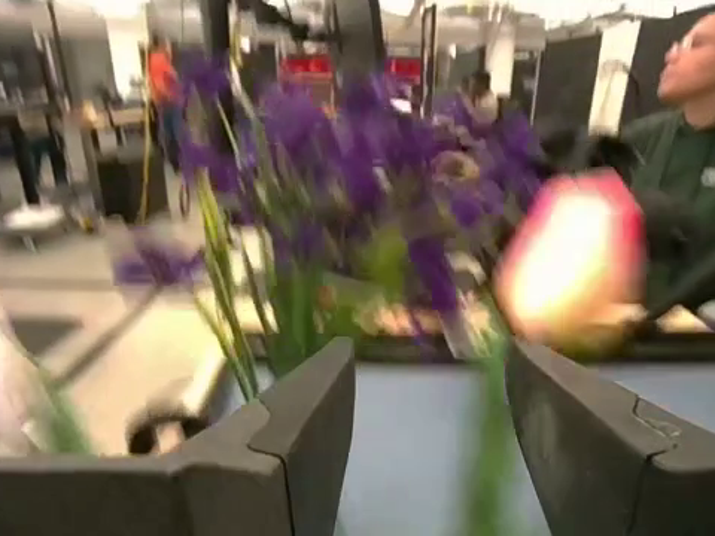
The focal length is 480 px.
**Question:** Measure how much further back the surface at (344,24) is relative to the surface at (219,414).
A) 5.8 centimeters
B) 43.0 centimeters
C) 22.1 centimeters
D) 11.3 centimeters
**Answer:** B

**Question:** Depth ordering question: the surface at (0,136) in front of the surface at (456,386) relative to the camera?
A) Yes
B) No
**Answer:** B

**Question:** What's the range from the camera to the surface at (335,495)?
A) 8.7 centimeters
B) 18.2 centimeters
C) 4.2 centimeters
**Answer:** A

